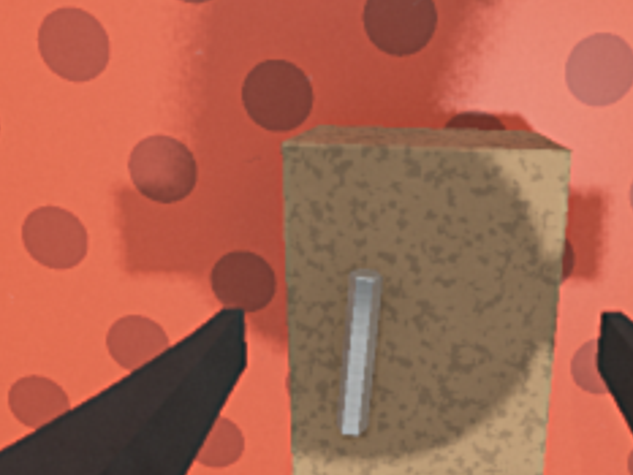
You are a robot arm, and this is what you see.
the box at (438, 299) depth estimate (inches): 5.4
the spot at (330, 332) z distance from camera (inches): 5.7
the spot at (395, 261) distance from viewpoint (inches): 5.3
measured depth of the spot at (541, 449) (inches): 5.6
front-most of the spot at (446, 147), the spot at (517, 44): spot at (446, 147)
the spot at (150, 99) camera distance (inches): 7.3
